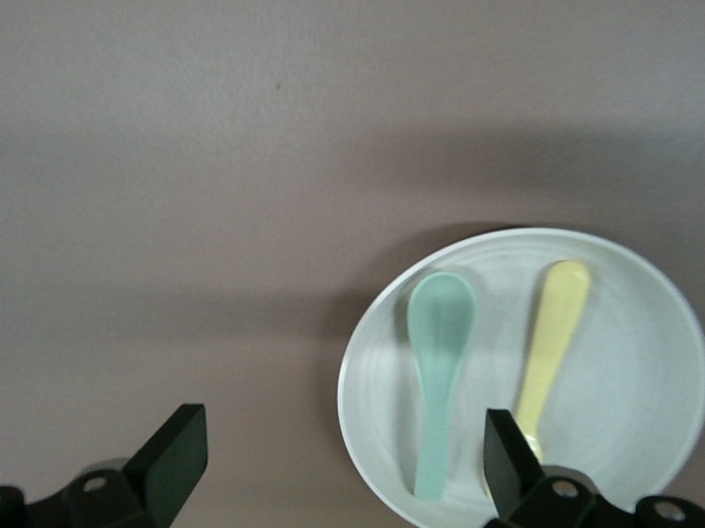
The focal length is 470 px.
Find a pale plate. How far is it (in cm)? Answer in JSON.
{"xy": [622, 418], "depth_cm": 28.3}
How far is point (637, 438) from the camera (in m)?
0.281
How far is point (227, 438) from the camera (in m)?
0.293
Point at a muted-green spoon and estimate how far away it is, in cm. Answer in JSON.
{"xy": [443, 305], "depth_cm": 25.6}
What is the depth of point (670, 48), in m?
0.232
